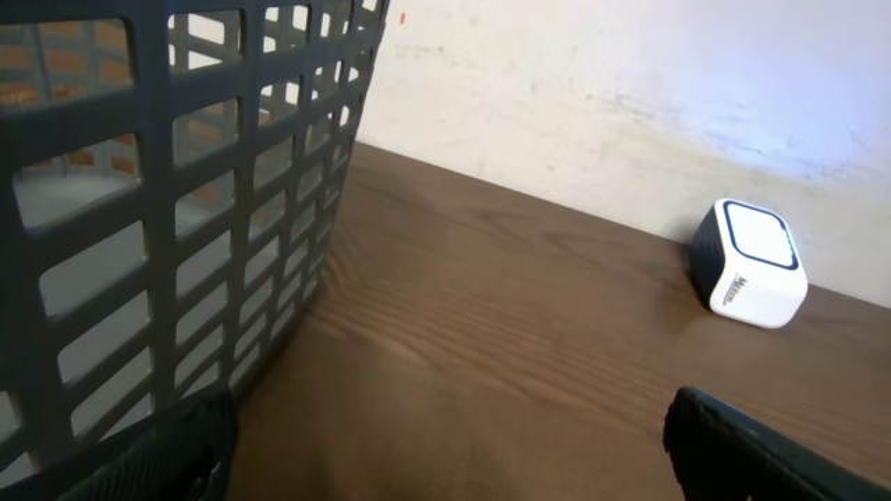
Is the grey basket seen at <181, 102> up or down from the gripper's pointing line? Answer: up
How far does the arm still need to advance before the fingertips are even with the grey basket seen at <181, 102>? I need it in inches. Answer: ~1.6 inches
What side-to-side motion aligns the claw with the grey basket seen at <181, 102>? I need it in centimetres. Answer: left: 6.3 centimetres
